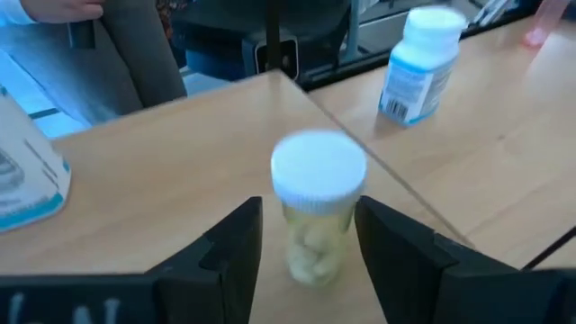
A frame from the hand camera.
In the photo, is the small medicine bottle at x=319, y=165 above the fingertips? yes
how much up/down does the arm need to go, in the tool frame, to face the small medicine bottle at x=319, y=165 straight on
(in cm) up: 2.5
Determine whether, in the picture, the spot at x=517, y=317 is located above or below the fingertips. below
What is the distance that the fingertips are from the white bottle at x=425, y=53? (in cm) 16.6
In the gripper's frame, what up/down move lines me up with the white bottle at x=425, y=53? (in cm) up: 5.5
